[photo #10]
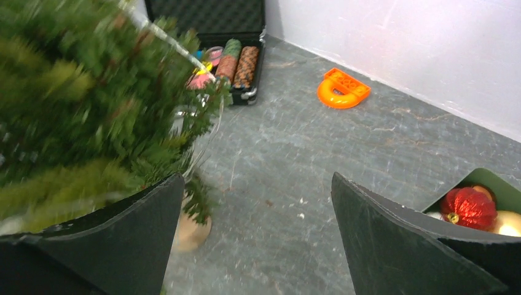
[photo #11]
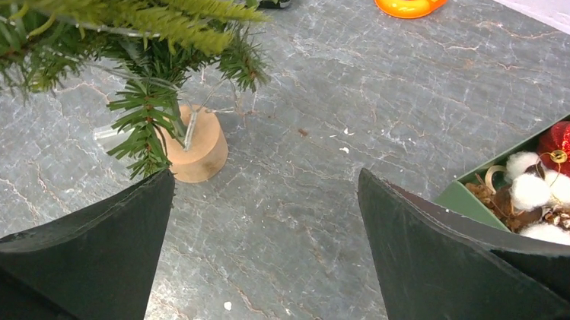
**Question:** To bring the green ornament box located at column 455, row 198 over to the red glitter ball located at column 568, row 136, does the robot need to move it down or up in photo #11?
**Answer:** up

